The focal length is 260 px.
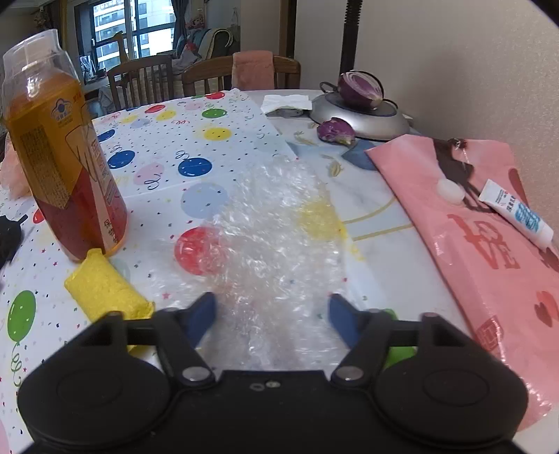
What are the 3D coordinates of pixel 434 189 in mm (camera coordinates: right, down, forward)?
(168, -52, 234)

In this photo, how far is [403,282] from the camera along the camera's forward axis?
17.2 centimetres

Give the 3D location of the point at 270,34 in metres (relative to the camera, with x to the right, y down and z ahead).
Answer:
(-0.026, -1.478, 1.460)

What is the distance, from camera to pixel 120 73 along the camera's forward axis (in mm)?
1193

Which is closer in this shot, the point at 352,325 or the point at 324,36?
the point at 352,325

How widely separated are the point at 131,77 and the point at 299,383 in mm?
1853

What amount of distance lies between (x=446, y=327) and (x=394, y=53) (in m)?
0.581

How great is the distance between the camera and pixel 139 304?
135mm

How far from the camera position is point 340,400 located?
0.047 m

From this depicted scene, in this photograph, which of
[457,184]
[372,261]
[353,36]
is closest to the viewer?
[372,261]

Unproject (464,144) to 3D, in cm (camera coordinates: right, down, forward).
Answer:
(25.6, -12.8, 26.6)

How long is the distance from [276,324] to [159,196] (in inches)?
6.65

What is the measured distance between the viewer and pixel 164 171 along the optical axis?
26.6 centimetres

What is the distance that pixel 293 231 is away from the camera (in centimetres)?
20.5

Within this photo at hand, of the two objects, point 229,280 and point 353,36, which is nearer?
point 229,280

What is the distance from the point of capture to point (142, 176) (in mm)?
261

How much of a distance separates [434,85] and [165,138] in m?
0.474

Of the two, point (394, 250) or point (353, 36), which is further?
point (353, 36)

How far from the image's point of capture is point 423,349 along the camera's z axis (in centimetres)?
6.2

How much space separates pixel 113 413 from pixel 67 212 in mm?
161

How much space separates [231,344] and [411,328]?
10.0cm

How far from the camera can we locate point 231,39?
1.420 m

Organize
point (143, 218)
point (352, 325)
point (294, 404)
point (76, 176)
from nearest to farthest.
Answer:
point (294, 404) < point (352, 325) < point (76, 176) < point (143, 218)
